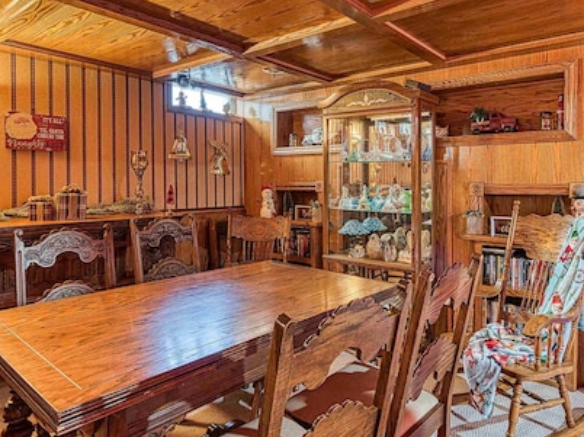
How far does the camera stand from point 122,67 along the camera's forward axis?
3652 mm

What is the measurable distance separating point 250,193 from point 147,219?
1.78 metres

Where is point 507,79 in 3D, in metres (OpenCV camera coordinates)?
(1.59, -1.03, 3.08)

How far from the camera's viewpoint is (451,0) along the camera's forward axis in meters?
2.14

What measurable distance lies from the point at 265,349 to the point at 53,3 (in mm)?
2145

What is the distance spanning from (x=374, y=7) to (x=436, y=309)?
1.77m

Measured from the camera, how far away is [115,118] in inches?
147

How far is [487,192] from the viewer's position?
126 inches

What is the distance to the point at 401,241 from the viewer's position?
3.52 m

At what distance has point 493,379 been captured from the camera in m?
2.21

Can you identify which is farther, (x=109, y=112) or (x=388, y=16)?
(x=109, y=112)

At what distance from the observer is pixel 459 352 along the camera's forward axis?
64.4 inches

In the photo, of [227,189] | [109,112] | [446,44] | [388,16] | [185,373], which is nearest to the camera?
[185,373]

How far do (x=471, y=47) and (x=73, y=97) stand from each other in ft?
10.1

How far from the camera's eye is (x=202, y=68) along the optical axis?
360cm

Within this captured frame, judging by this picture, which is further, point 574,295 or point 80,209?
point 80,209

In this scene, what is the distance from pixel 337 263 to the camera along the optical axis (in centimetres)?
379

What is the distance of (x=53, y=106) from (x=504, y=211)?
358 centimetres

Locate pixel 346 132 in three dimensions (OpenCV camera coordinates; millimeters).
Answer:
(473, -745, 3692)

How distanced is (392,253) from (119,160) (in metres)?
2.44

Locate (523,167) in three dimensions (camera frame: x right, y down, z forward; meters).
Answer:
(1.67, -0.37, 3.04)

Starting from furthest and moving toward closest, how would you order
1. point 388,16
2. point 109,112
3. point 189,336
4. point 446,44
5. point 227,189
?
point 227,189, point 109,112, point 446,44, point 388,16, point 189,336

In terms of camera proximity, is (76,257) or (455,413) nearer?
(455,413)
